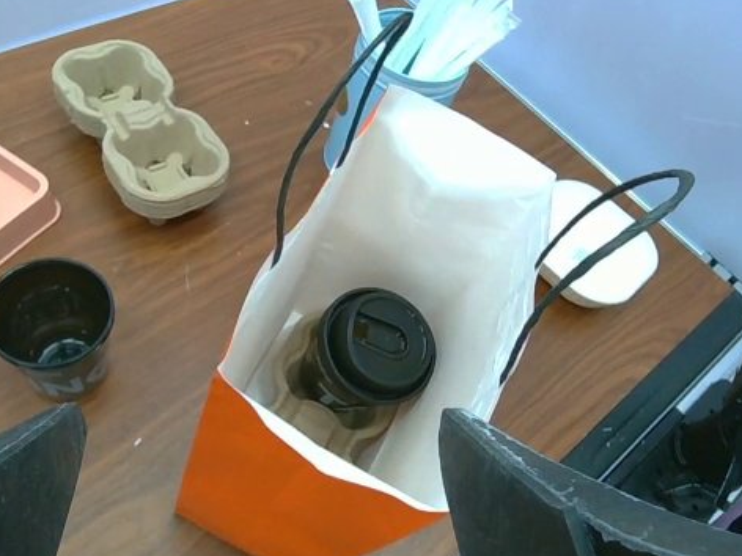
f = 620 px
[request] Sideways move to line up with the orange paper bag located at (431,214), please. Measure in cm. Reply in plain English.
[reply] The off-center distance of the orange paper bag located at (431,214) from the gripper centerline is 10.1 cm to the right.
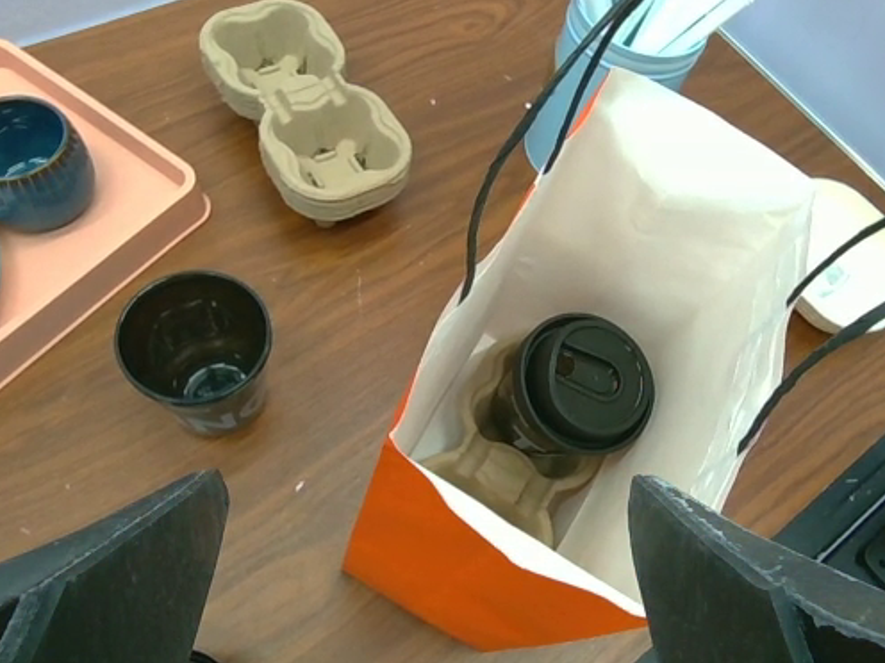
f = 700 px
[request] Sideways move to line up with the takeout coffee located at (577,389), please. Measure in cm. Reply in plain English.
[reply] The off-center distance of the takeout coffee located at (577,389) from the gripper centerline is 7.5 cm to the right.
